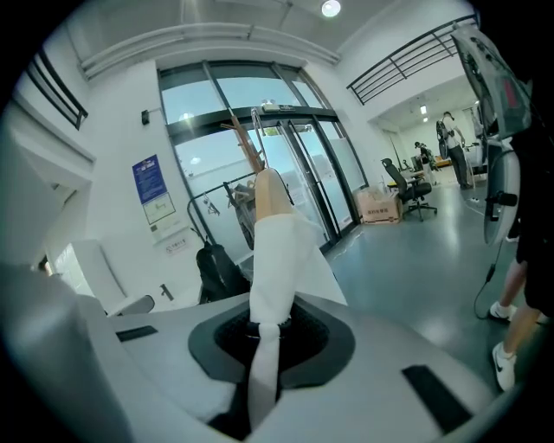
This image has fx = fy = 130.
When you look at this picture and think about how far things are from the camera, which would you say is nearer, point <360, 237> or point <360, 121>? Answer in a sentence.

It's point <360, 237>.

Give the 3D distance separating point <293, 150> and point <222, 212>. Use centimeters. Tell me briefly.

Roughly 150 centimeters in a straight line.

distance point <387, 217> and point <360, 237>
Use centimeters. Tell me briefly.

About 65 centimeters, straight-line.

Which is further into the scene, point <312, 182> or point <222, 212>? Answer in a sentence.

Point <312, 182> is deeper.

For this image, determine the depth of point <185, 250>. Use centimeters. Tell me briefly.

Approximately 113 centimeters.

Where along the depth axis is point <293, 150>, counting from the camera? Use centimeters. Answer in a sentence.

Its depth is about 199 centimeters.

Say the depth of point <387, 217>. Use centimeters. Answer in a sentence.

It's about 196 centimeters away.

